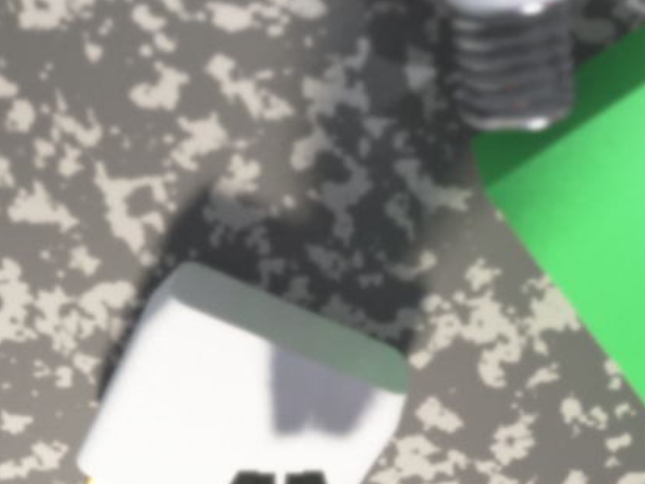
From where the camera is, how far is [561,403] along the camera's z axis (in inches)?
5.39

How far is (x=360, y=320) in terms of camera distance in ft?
0.431

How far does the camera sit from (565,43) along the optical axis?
97mm

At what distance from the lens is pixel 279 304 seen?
0.128 metres

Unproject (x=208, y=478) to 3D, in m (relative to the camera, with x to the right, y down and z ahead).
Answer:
(-0.016, 0.034, 0.130)

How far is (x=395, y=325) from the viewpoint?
13.1 centimetres

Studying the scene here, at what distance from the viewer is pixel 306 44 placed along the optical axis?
0.112 meters

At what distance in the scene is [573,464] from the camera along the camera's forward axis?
14.3 cm

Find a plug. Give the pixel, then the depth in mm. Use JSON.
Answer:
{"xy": [234, 403], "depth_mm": 124}

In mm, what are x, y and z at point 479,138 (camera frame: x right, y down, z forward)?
(21, -14, 116)

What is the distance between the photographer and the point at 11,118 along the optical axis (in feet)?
0.390

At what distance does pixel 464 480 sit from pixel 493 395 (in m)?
0.017
